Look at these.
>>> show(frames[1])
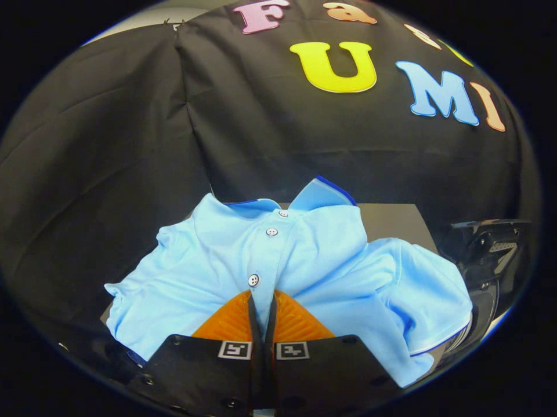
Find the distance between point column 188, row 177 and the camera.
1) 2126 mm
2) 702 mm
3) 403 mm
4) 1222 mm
2

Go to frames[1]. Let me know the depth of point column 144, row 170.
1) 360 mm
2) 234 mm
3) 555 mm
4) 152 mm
3

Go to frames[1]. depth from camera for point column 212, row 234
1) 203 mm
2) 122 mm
1

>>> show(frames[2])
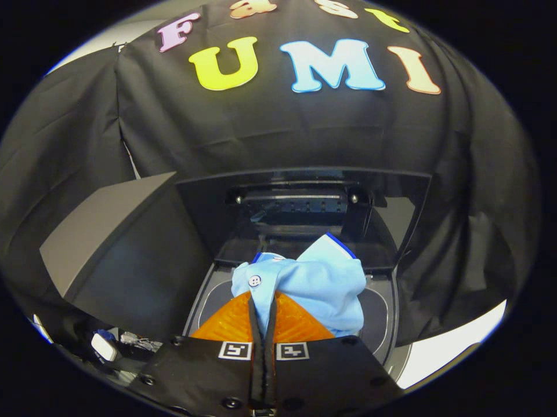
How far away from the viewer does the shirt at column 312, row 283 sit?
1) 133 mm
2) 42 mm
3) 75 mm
1

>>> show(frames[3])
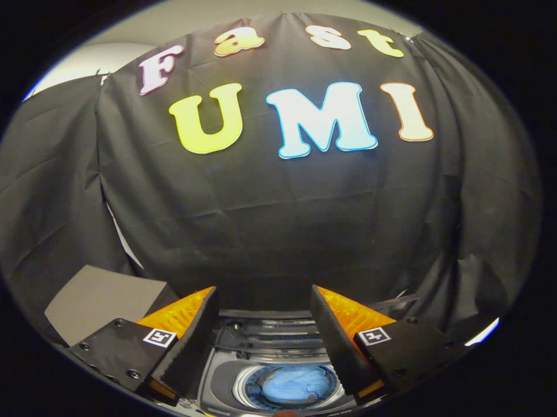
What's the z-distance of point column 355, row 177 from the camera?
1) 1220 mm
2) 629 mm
2

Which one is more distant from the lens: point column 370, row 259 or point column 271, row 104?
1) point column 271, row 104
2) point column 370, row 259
2

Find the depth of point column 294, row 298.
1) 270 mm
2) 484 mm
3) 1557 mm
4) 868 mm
4

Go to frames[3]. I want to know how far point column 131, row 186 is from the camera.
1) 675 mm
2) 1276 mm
1

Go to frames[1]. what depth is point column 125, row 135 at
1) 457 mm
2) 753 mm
1

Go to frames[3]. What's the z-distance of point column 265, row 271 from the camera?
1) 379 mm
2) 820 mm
2

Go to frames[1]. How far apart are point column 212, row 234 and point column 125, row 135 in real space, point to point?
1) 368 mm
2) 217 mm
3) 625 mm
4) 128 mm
3

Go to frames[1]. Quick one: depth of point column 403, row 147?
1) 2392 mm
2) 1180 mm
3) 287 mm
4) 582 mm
4

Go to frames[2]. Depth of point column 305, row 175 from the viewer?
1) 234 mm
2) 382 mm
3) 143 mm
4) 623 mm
1

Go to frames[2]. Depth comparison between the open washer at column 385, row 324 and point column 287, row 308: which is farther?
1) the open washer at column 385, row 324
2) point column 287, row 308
1

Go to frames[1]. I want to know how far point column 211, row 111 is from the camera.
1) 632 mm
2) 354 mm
1

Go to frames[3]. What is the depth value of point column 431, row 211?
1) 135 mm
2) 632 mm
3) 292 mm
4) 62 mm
2

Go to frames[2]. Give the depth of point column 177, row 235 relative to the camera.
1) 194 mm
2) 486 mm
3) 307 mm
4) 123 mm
3

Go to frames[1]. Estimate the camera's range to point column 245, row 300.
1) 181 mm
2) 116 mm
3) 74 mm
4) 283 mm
2

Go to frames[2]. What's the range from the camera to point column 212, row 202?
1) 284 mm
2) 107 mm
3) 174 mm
1

